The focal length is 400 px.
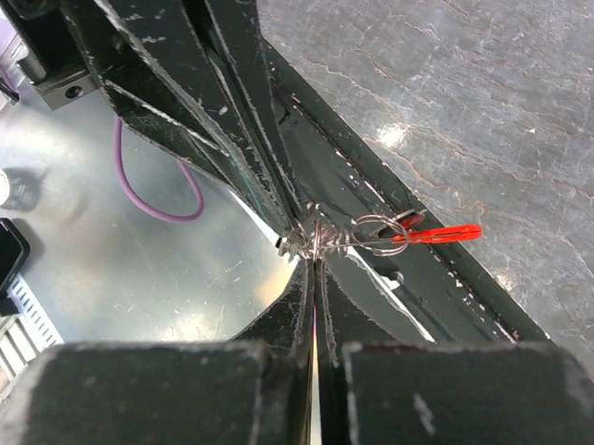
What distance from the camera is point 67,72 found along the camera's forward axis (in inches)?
5.62

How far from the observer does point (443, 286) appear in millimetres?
402

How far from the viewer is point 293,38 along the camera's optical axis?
0.46m

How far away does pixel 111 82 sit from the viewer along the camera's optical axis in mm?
135

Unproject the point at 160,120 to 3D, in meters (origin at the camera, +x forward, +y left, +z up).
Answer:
(0.152, 0.051, 0.038)

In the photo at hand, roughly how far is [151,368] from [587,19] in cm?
47.6

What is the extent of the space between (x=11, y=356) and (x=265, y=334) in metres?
0.71

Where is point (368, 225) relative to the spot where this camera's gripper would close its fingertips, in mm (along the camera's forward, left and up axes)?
(280, -71, 14)

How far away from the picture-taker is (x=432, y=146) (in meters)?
0.41

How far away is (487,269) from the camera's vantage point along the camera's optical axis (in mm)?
388

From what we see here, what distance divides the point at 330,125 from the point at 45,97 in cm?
33.8

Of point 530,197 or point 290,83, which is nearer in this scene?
point 530,197

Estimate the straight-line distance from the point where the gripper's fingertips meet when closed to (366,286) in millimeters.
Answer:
290

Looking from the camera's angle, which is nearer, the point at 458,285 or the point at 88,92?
the point at 88,92

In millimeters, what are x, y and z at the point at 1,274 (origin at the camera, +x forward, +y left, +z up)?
(612, 435, -77)

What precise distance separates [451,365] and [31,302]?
2.325ft

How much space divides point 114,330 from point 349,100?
0.43 metres

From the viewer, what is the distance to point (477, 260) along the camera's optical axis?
39.4 centimetres

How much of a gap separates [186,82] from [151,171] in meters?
0.45

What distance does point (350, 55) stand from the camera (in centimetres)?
43.9

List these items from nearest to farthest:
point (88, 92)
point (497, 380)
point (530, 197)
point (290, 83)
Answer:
point (497, 380)
point (88, 92)
point (530, 197)
point (290, 83)

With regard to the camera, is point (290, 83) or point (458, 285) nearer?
point (458, 285)

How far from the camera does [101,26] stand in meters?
0.12

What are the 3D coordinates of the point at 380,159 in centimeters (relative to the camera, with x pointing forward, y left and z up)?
(42.7, -9.1, 6.8)

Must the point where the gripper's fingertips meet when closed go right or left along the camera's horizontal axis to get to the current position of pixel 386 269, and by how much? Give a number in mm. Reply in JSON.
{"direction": "right", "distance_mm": 89}

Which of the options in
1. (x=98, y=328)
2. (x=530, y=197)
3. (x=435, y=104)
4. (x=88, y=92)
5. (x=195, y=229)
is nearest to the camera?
(x=88, y=92)

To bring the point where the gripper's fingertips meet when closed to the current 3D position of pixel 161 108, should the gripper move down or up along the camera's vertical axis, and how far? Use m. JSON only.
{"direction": "up", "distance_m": 0.056}
